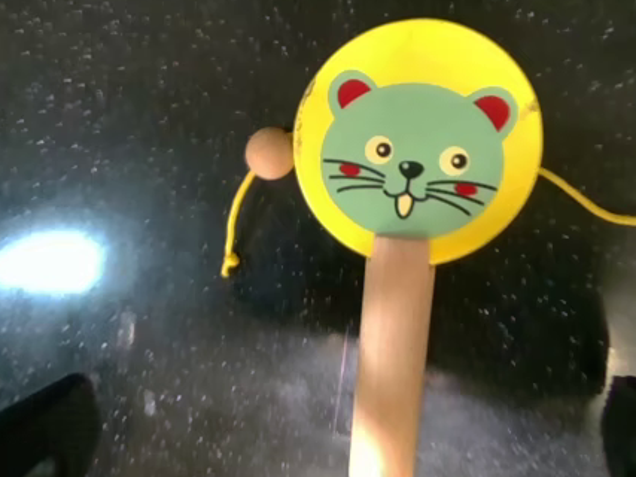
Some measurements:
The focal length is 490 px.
Camera-to-spot at (291, 87) range? No need to be exact.
=> It's roughly 11 centimetres from the lens.
Check if the spot at (61, 407) is closer to camera than the spot at (233, 224).
=> Yes
Please identify which of the wooden handle located at (388, 368) and the spot at (67, 119) is nearest the camera.
=> The wooden handle located at (388, 368), by the look of it.
What depth would a depth sensor at the camera report for the rattle drum located at (413, 143)? No need to be exact.
=> About 9 centimetres.
Which would the camera see as farther away: the spot at (310, 364) or the spot at (565, 105)?
=> The more distant is the spot at (310, 364).
The rattle drum located at (413, 143) to the wooden handle located at (388, 368), how far? No need to be exact.
=> Roughly 4 centimetres in a straight line.
distance camera the spot at (172, 49)
No need to be exact.
=> It's 12 centimetres away.
